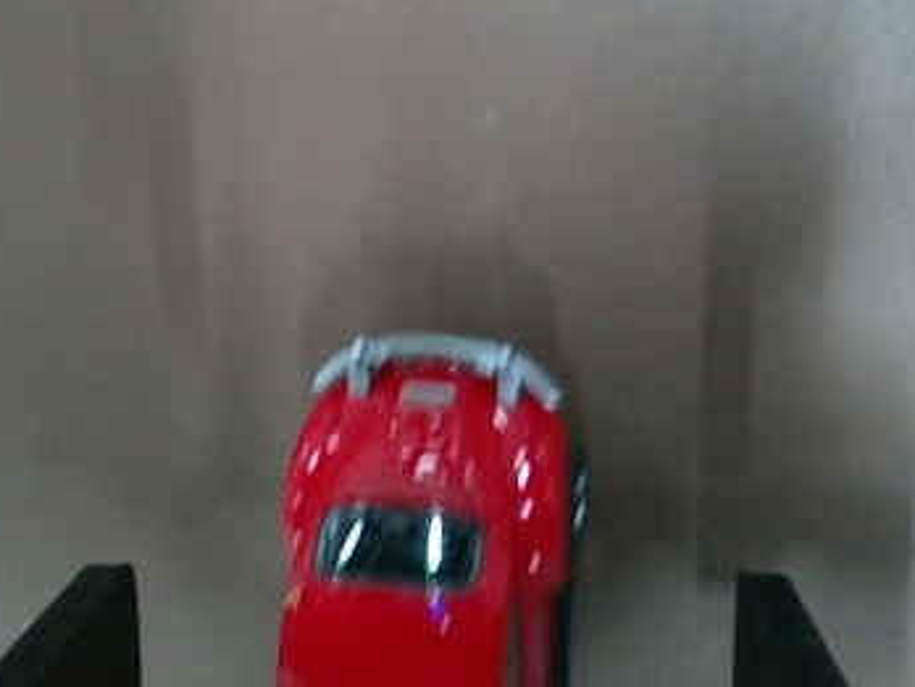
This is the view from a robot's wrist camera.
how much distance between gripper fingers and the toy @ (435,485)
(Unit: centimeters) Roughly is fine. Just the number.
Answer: 4
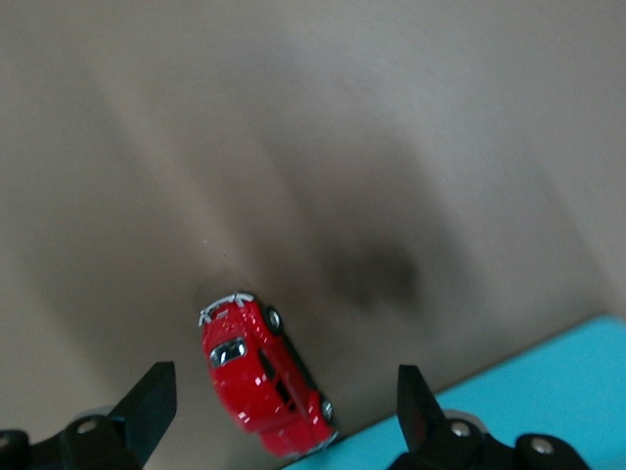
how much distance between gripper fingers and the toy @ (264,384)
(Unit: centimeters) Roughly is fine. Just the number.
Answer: 5
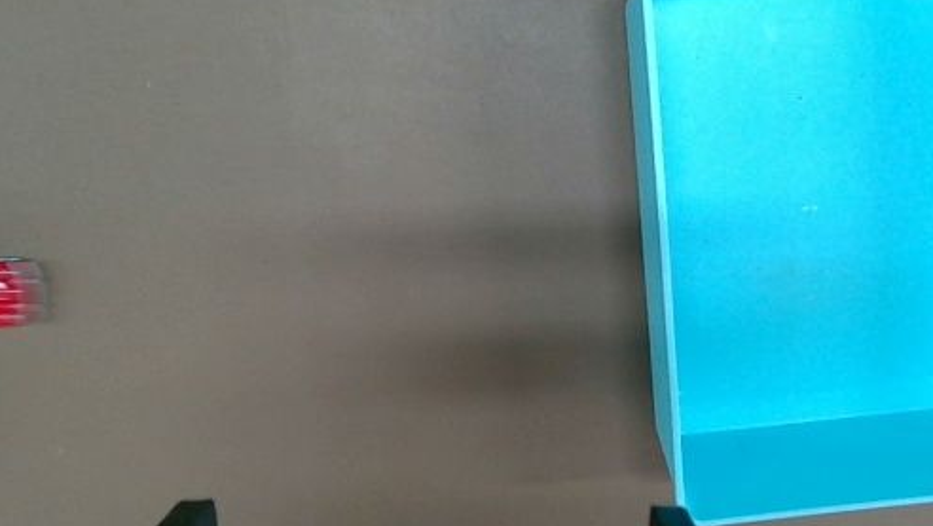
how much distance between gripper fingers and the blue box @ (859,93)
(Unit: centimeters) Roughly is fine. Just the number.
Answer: 43
